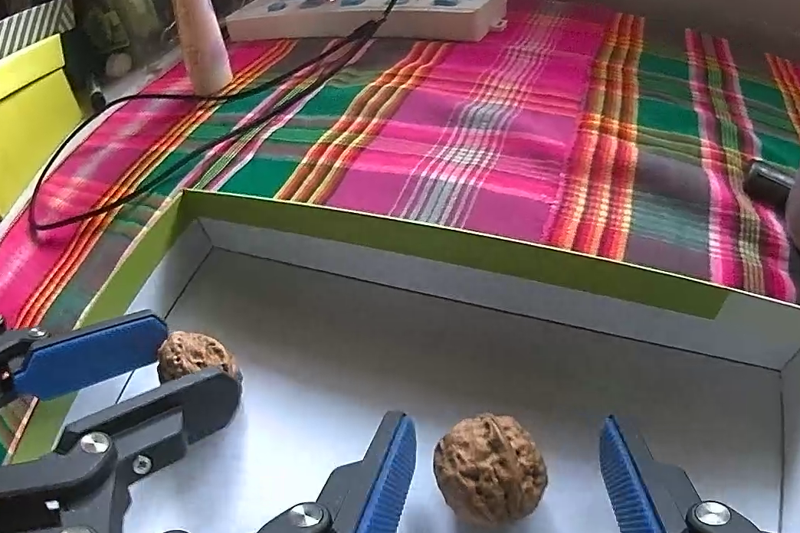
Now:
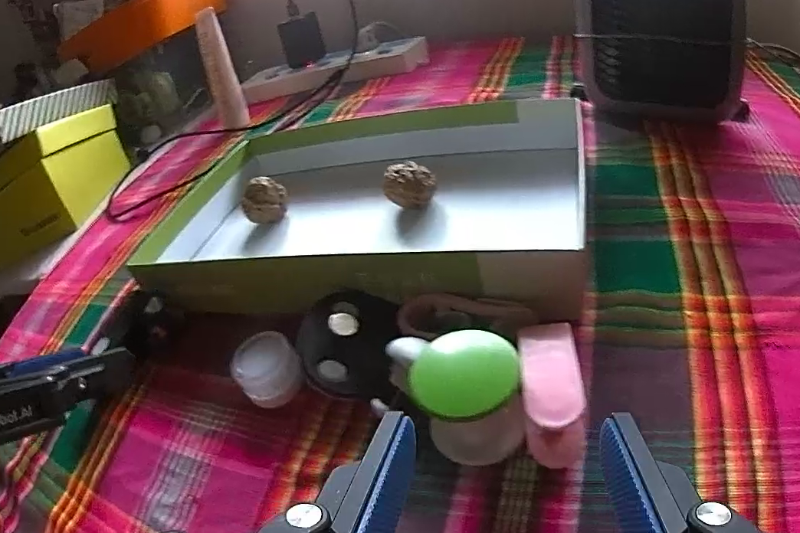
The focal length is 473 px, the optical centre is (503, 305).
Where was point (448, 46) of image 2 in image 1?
[534, 4]
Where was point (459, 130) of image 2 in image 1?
[597, 298]
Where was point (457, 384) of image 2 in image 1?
out of view
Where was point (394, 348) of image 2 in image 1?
out of view
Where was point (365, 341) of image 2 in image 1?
out of view
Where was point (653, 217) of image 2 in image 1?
out of view
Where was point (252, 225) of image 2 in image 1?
hidden
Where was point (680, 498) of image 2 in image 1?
on the gripper
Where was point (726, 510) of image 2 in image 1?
on the gripper
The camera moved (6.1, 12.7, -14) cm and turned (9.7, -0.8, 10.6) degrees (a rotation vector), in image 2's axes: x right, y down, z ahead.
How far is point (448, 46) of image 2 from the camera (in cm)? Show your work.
In image 1: (534, 4)
Lens distortion: too large to triangulate
Depth by eye ≈ 53.8 cm
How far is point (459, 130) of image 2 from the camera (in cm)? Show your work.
In image 1: (597, 298)
Lens distortion: too large to triangulate
Depth by eye ≈ 28.4 cm
